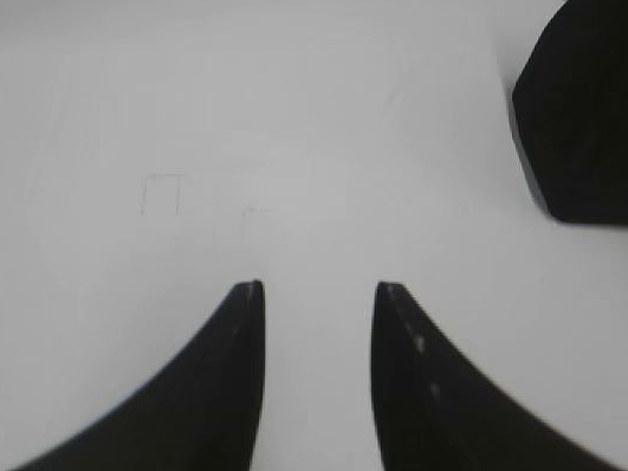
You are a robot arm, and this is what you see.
Where does the bag located at (609, 104) sit, left or right, with respect to the gripper? right
In the direction the fingers point, how far is the bag located at (609, 104) ahead of the jaws, in centimetres? Roughly is fine. ~24 cm
